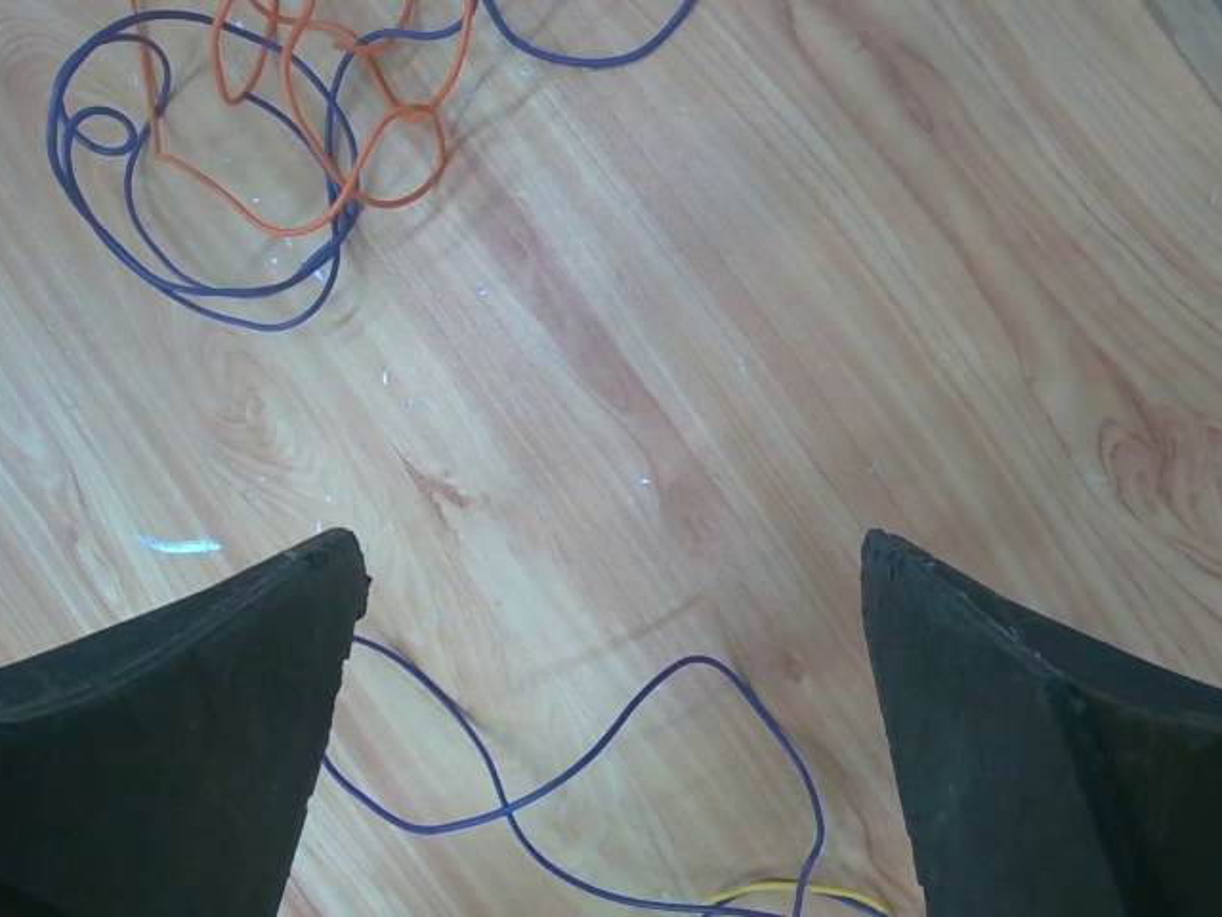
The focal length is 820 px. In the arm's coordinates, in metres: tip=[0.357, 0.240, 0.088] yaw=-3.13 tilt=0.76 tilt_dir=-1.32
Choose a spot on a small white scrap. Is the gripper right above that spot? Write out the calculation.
Small white scrap: at (201, 545)
Where the gripper would land: (678, 481)
Error right in the image ≈ -0.161 m
Error up in the image ≈ -0.026 m
Image right, in the arm's axes = (cos(yaw), sin(yaw)) = (cos(-3.13), sin(-3.13)) = (-1.000, -0.012)
Image up, in the arm's axes = (-sin(yaw), cos(yaw)) = (0.012, -1.000)
Move = error right × image right + error up × image up = -0.161 × (-1.000, -0.012) + (-0.026) × (0.012, -1.000) = (0.161, 0.028) m
Goal = tip + move = (0.357, 0.240) + (0.161, 0.028) = (0.518, 0.268) m
Distance to move = √(0.161² + 0.028²) = 0.163 m
Lined up (within 0.02 m)? 0.163 ≥ 0.02, so no
